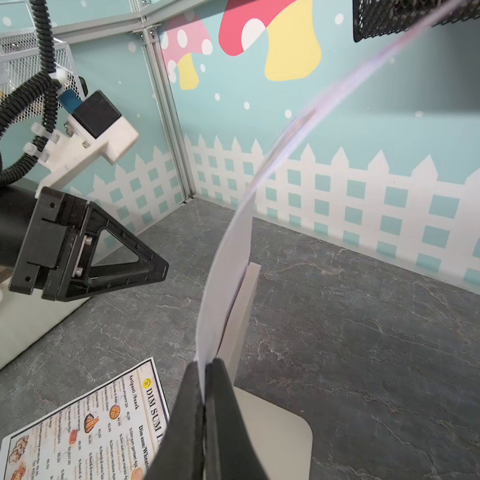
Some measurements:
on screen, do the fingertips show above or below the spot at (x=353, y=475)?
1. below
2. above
2. above
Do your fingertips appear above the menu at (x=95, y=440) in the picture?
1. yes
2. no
1. yes
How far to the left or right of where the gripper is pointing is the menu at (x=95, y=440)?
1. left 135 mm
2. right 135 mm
1. left 135 mm
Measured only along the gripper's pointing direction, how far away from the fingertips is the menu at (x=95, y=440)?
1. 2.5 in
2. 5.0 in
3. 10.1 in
2. 5.0 in
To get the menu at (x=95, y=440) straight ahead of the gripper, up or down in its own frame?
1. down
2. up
1. down
